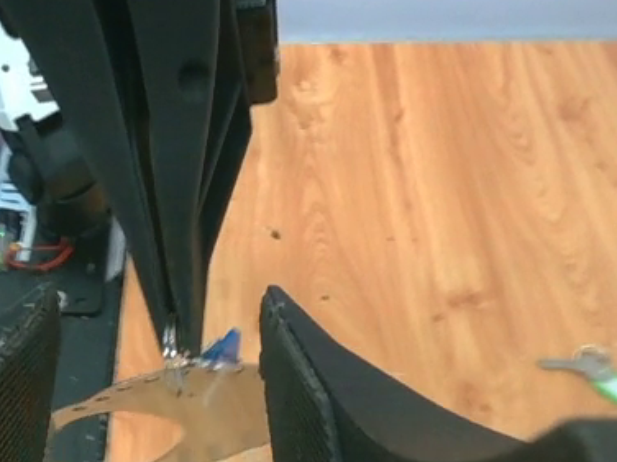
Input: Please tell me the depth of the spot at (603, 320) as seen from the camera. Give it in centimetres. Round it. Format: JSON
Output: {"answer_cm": 61}
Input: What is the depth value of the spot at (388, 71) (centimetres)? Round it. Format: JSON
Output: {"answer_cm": 77}
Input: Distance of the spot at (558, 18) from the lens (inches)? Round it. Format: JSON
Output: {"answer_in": 34}
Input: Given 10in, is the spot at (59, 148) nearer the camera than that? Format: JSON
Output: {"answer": false}
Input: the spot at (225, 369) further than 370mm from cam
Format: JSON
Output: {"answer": false}
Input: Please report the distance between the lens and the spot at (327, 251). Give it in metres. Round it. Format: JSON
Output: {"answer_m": 0.63}
